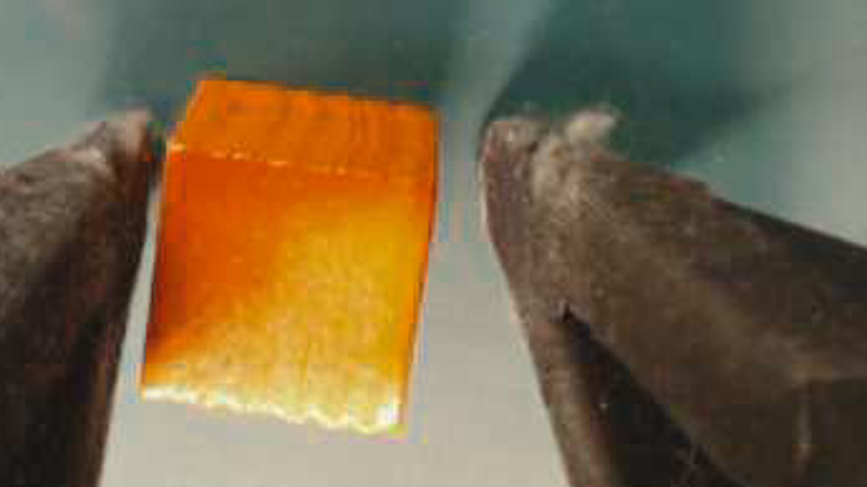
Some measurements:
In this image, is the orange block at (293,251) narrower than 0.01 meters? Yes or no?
No
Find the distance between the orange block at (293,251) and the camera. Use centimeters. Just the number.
14.7
